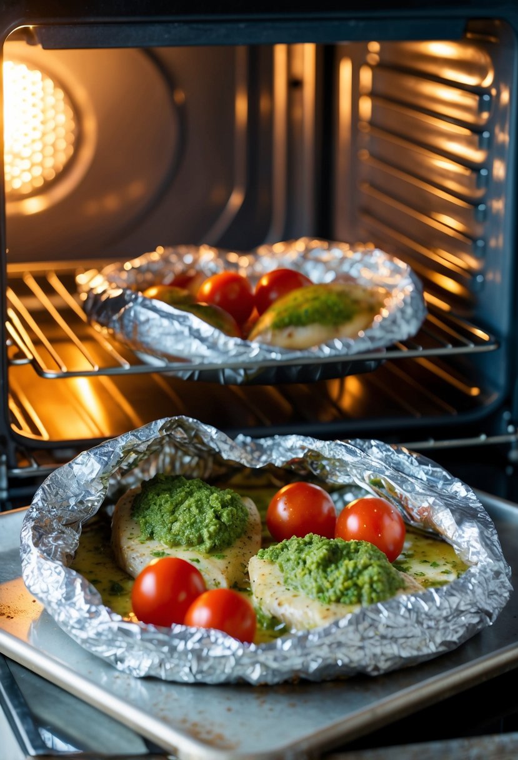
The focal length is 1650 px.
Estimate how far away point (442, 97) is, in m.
1.26
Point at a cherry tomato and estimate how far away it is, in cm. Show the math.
Location: (165, 590)
Edge pixels: (136, 615), (195, 567)
Apparent span = sqrt((195 - 136)^2 + (615 - 567)^2) = 76 px
Actual span: about 4.2 cm
Distance = focal length * actual span / apparent span = 1650 * 4.2 / 76 = 91.2 cm
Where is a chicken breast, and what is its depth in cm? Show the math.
Location: (298, 600)
Edge pixels: (253, 593), (423, 590)
Apparent span = sqrt((423 - 253)^2 + (593 - 590)^2) = 170 px
Actual span: about 9.5 cm
Distance = focal length * actual span / apparent span = 1650 * 9.5 / 170 = 92.2 cm
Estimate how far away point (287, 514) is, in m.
1.01
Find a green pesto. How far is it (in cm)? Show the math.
Location: (335, 569)
Edge pixels: (259, 552), (403, 584)
Apparent span = sqrt((403 - 259)^2 + (584 - 552)^2) = 148 px
Actual span: about 8.2 cm
Distance = focal length * actual span / apparent span = 1650 * 8.2 / 148 = 91.4 cm
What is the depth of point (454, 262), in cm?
124.9
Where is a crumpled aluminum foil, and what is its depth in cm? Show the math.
Location: (290, 652)
Edge pixels: (20, 545), (507, 576)
Apparent span = sqrt((507 - 20)^2 + (576 - 545)^2) = 488 px
Actual span: about 27.3 cm
Distance = focal length * actual span / apparent span = 1650 * 27.3 / 488 = 92.3 cm
